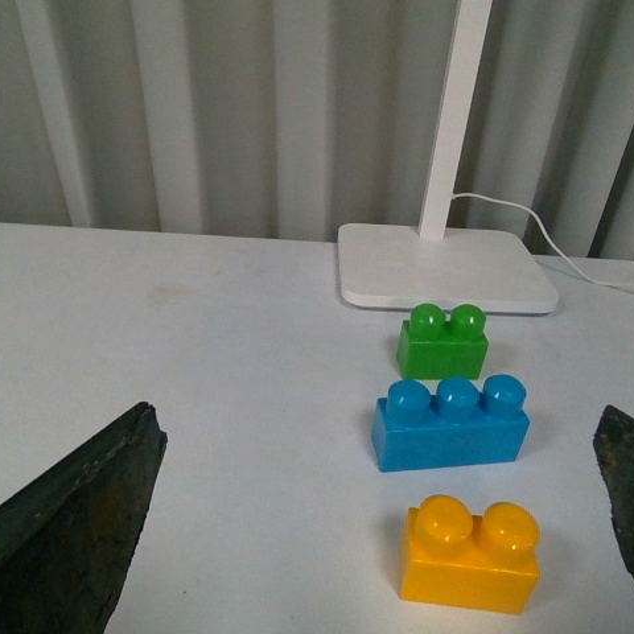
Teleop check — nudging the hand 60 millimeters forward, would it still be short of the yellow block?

yes

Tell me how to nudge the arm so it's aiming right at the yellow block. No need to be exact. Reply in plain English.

Shift it 61 millimeters to the right and 158 millimeters down.

